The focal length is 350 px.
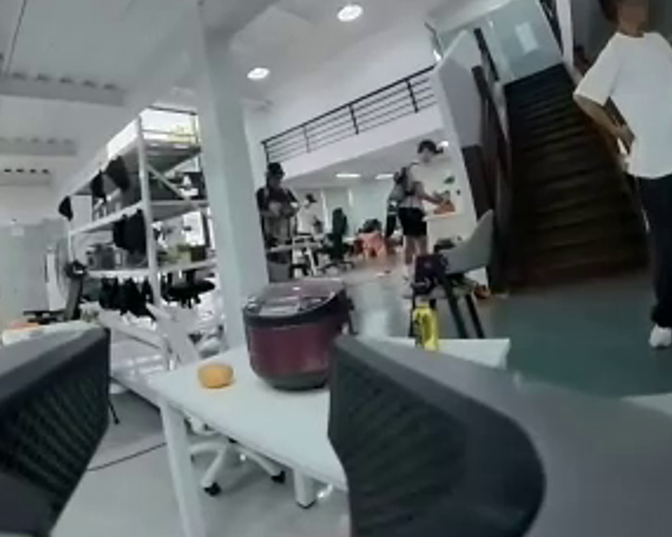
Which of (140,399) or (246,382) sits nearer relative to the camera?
(246,382)

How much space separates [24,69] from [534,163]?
5729 millimetres

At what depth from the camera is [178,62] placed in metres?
2.23

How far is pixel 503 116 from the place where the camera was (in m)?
4.95

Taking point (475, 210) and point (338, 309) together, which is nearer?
point (338, 309)

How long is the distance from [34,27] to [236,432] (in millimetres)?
2804

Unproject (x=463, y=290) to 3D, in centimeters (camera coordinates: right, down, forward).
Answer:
(63.5, 12.4, 187.7)

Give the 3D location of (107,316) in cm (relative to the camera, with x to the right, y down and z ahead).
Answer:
(-159.6, 43.8, 226.1)

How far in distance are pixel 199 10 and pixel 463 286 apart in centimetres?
241.6

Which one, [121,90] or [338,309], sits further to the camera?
[121,90]

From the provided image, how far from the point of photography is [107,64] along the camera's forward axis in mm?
2283

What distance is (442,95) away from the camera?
3.05 metres

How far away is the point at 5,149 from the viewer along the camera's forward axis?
304.2 cm

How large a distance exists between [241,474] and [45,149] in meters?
4.60

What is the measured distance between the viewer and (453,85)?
11.154 feet

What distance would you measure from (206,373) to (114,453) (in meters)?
1.42

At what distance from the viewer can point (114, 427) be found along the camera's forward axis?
198.8 cm

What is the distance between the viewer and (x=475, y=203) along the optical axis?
10.258 ft

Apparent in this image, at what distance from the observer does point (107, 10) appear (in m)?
1.62

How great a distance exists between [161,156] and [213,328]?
1295 millimetres

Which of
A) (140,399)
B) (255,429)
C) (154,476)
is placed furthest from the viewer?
(140,399)

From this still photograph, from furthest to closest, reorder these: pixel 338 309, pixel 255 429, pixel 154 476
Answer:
pixel 154 476 → pixel 338 309 → pixel 255 429

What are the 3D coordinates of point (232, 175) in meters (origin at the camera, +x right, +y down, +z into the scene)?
(-0.632, -0.570, 2.097)
